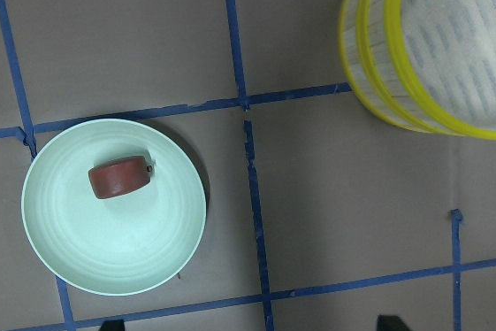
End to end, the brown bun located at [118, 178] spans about 6.6 cm.
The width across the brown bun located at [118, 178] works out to 3.6 cm.
